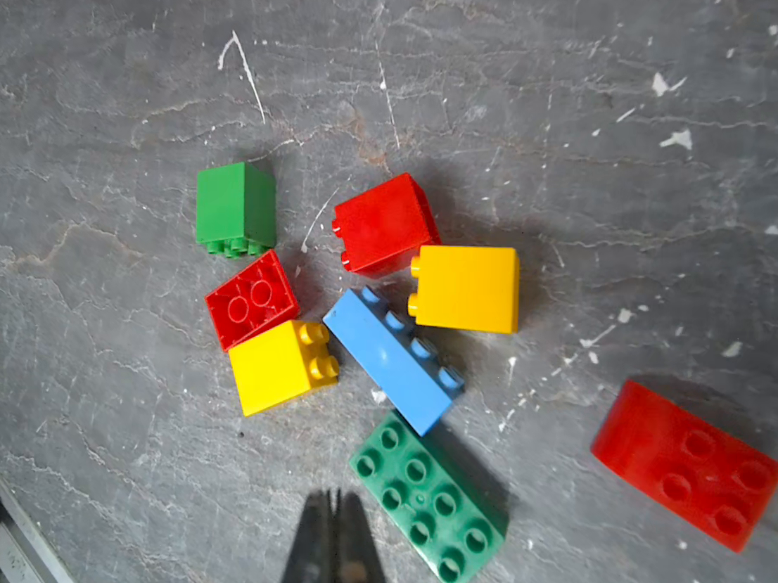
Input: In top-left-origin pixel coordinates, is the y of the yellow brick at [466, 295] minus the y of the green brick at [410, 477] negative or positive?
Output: Negative.
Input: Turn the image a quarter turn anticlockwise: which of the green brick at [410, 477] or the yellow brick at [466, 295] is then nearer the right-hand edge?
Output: The green brick.
